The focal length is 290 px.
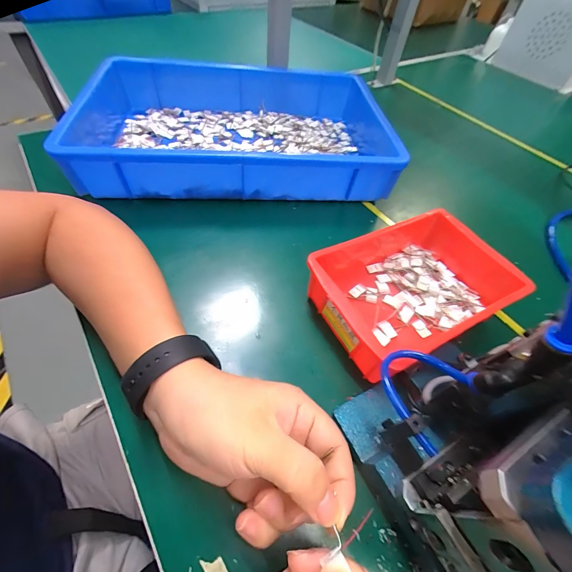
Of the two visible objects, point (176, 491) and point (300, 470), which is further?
point (176, 491)

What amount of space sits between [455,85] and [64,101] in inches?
61.75

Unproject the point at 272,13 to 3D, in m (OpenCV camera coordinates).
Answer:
(-0.026, -0.536, 0.570)

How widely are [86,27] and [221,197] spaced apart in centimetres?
58.2

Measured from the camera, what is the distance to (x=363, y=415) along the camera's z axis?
0.804ft

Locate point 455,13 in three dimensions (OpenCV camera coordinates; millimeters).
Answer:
(685, -1098, 1168)

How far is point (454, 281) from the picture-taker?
1.143ft

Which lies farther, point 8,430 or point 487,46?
point 487,46

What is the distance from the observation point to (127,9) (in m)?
0.673

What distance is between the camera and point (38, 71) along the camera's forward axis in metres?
0.793

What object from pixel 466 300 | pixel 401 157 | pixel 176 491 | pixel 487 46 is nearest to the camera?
pixel 176 491

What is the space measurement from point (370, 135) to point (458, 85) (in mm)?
1193

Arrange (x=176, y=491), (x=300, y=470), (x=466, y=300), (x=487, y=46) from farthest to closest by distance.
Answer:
1. (x=487, y=46)
2. (x=466, y=300)
3. (x=176, y=491)
4. (x=300, y=470)

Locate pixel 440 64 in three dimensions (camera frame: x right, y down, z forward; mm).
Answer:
(663, -952, 1244)

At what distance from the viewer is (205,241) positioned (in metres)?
0.356

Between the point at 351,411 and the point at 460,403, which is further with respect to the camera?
the point at 351,411

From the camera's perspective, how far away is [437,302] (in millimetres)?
328

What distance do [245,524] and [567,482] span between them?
15.6 cm

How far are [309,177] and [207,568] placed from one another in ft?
1.282

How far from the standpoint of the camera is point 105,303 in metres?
0.228

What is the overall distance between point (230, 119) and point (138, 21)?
1.495 feet

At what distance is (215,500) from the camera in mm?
214

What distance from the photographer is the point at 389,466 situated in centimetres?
20.8
